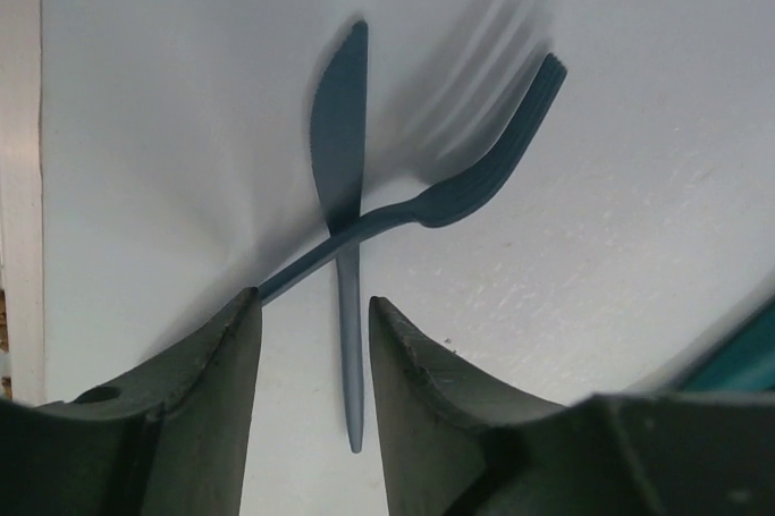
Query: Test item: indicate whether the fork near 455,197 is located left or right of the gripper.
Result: right
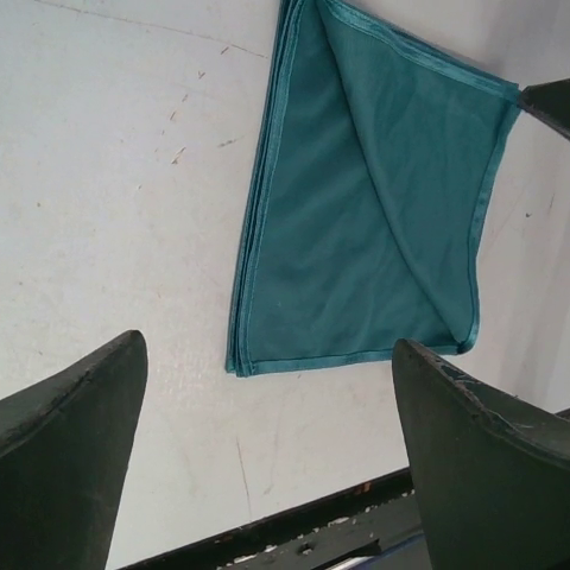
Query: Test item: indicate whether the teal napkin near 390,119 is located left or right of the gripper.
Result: right
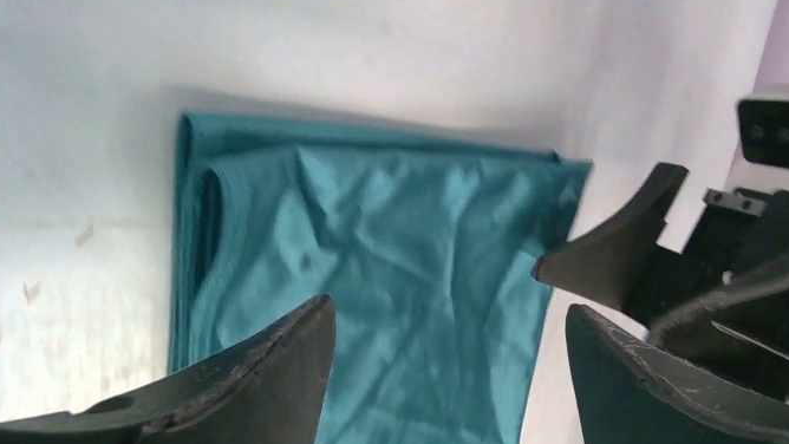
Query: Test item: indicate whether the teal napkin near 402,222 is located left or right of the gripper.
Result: left
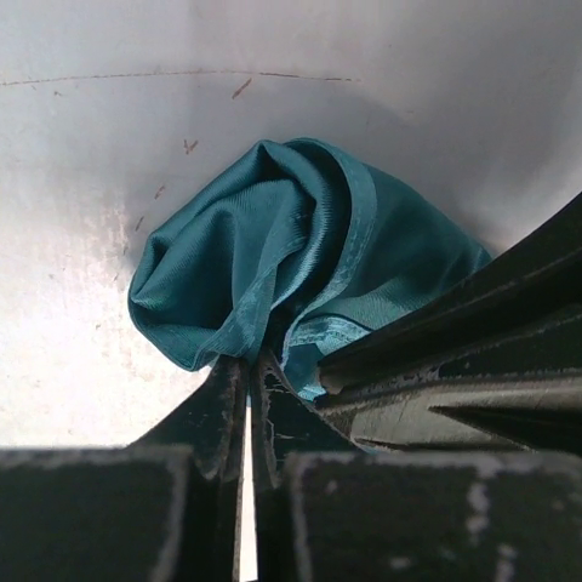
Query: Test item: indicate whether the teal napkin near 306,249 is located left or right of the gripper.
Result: right
